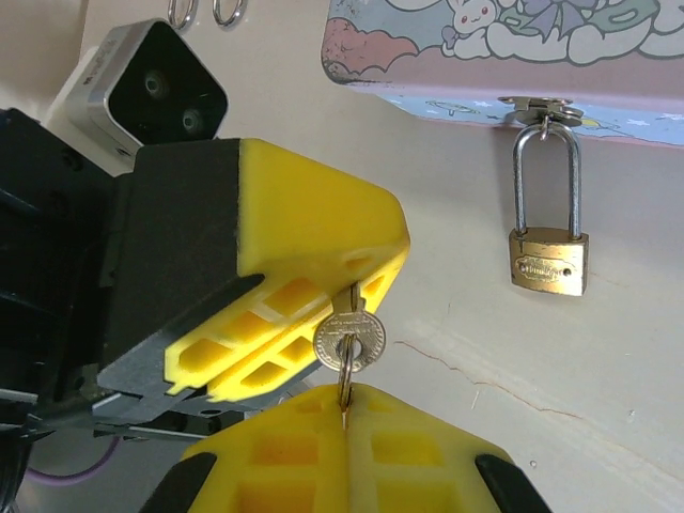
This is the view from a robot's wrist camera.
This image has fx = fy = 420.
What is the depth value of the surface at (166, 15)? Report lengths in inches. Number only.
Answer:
15.0
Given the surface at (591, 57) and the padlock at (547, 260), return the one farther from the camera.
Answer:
padlock at (547, 260)
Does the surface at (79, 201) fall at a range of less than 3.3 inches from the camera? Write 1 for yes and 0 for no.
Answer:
0
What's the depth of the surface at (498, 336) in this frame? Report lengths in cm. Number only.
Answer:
20.5
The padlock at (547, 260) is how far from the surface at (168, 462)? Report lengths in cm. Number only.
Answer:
36.9
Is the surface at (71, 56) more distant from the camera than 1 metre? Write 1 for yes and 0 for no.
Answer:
0
